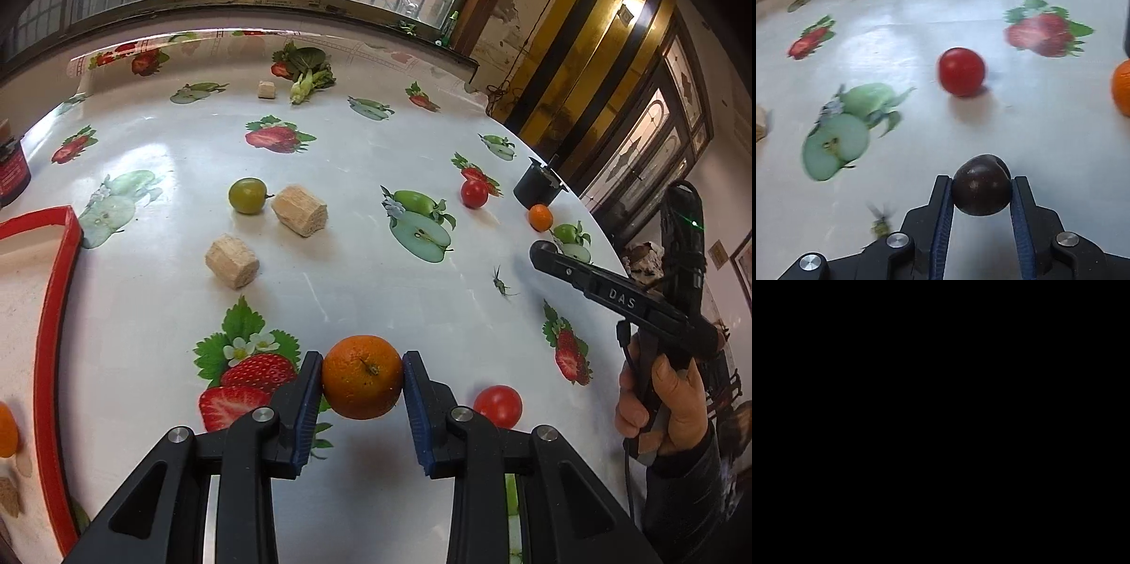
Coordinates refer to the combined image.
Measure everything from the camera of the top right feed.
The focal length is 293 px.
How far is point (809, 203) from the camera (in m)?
0.162
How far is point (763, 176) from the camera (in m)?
0.181
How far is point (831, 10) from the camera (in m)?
0.348
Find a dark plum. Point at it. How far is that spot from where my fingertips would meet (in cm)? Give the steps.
Where the fingertips would meet: at (981, 189), depth ≈ 12.9 cm
Dark plum: at (982, 192), depth ≈ 11.2 cm
Ahead = object depth − fingertip depth = 11.2 − 12.9 = -1.7 cm
Right of the fingertips ≈ 0.0 cm
Down from the fingertips ≈ -0.4 cm
Total distance = √(ahead² + right² + down²) = √((-1.7)² + 0.0² + (-0.4)²) = 1.7 cm
